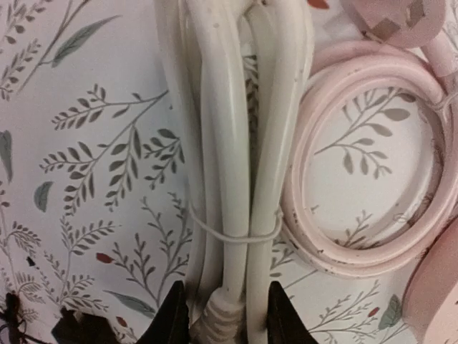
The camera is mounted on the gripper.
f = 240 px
Aligning the claw with the pink plug located at x=400, y=14 in the gripper's own frame takes 0.075 m right and 0.117 m up.
The gripper's remaining advance to be level with the pink plug located at x=400, y=14 is 0.032 m.
From the viewpoint of this photo, the strain relief located at x=220, y=315 is 0.073 m away.
